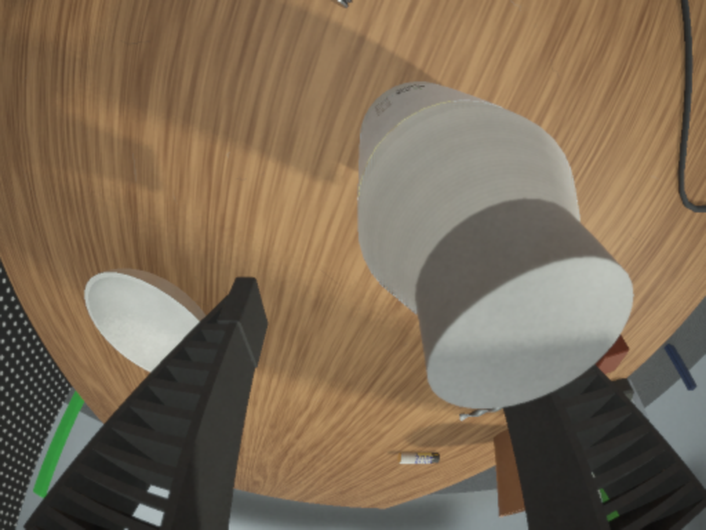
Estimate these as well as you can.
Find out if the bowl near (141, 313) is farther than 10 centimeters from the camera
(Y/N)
Y
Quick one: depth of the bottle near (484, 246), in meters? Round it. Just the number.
0.03
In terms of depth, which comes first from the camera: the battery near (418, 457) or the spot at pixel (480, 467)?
battery near (418, 457)
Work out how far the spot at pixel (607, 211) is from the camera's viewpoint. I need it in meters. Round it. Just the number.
0.12
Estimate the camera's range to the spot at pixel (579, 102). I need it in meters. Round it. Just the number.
0.09
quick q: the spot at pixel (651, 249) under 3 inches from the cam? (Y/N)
N
